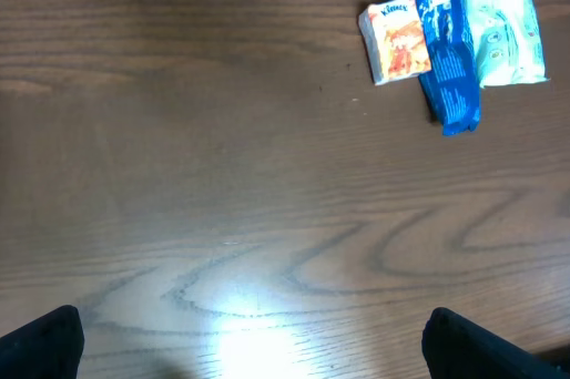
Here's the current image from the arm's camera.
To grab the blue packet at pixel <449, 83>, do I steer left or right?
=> Right
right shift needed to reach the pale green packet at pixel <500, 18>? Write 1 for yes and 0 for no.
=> 1
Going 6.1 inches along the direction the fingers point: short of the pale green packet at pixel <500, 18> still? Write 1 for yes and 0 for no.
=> 1
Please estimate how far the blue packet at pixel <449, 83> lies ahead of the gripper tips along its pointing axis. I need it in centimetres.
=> ~31.0 centimetres
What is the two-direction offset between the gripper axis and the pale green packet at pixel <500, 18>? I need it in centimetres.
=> Right by 26.2 centimetres and up by 8.0 centimetres
